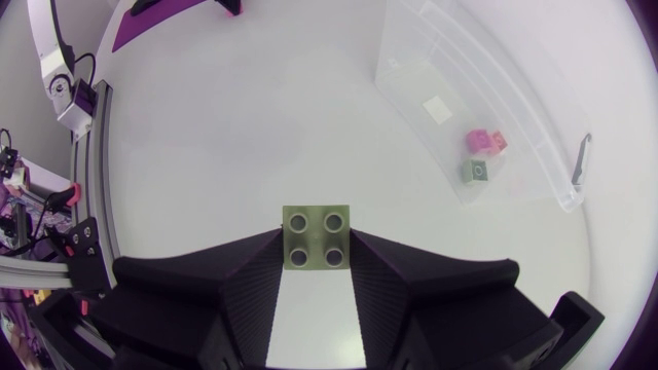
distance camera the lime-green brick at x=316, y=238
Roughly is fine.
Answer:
about 10 cm
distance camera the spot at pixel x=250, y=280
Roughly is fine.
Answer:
about 6 cm
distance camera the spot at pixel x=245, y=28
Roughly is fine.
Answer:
about 35 cm
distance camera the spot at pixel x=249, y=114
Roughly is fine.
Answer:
about 30 cm
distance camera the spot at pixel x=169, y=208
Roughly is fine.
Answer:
about 26 cm
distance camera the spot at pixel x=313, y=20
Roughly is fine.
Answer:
about 36 cm
